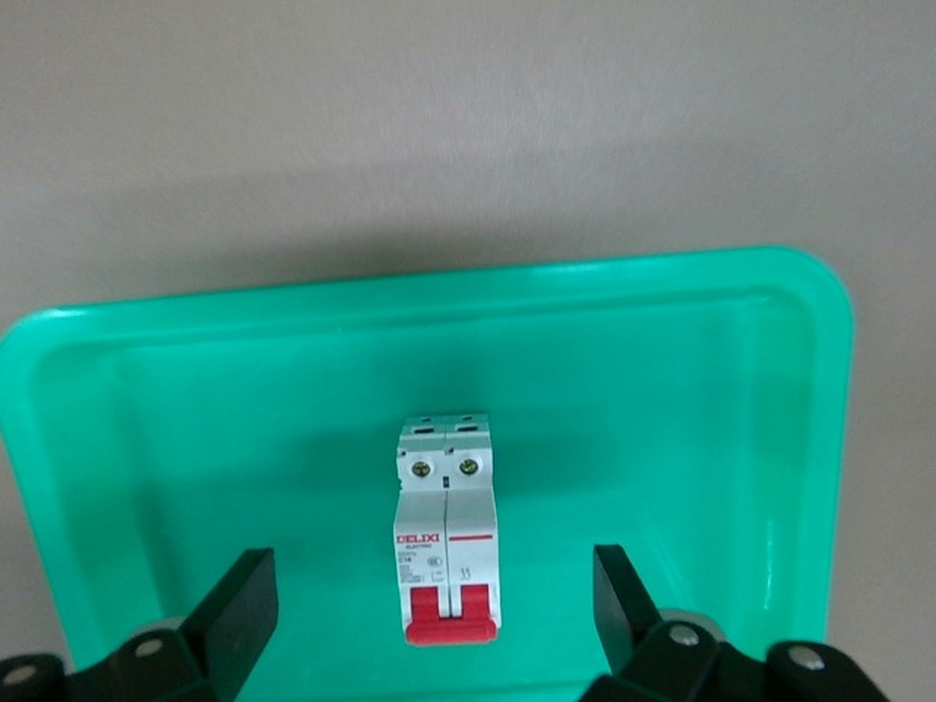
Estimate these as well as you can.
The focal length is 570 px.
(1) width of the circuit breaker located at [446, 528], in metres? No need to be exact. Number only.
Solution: 0.03
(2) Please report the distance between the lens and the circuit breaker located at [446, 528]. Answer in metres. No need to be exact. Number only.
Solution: 0.19
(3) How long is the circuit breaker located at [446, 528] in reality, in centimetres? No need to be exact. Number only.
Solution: 9
